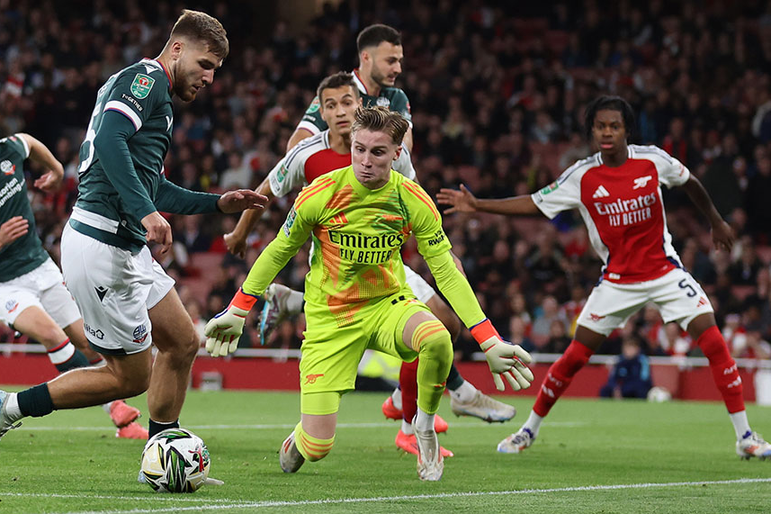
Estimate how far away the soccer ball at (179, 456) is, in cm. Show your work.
Edge pixels: (140, 460), (210, 460)
Physical size: about 32.3 cm
Size in pixels = 210 - 140 = 70 px
Focal length: about 2600 px
Depth = focal length * physical size / size in pixels = 2600 * 32.3 / 70 = 1199.7 cm
